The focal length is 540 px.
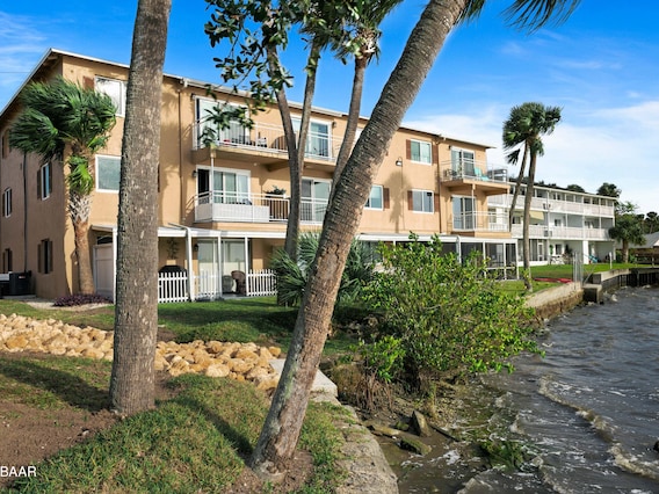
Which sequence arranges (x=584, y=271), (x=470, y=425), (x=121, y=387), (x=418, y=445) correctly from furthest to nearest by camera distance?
(x=584, y=271) → (x=470, y=425) → (x=418, y=445) → (x=121, y=387)

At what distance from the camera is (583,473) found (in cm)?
699

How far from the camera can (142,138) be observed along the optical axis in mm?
5042

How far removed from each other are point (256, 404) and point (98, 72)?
58.3 ft

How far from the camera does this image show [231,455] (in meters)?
4.39

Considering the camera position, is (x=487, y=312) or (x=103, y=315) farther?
(x=103, y=315)

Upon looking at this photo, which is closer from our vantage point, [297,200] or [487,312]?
[487,312]

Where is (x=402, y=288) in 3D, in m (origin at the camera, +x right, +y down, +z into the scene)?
(1.28, 0.73, 9.61)

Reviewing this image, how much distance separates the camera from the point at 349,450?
5.57 meters

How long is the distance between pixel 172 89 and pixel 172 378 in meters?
17.4

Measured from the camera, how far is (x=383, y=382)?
903 centimetres

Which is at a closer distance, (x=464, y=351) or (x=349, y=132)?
(x=464, y=351)

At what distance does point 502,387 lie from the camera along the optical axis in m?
11.2

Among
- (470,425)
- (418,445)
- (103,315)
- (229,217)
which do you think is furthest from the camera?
(229,217)

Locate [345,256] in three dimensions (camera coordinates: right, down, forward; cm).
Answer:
(13, 8, 436)

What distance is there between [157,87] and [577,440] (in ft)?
25.2

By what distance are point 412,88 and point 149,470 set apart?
141 inches

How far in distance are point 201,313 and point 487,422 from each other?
839cm

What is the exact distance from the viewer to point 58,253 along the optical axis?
1995cm

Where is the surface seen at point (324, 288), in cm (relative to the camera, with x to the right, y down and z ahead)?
(-4, 33, 432)

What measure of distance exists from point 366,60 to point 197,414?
535 inches

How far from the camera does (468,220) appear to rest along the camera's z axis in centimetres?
3320

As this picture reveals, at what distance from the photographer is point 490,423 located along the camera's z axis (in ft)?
28.5
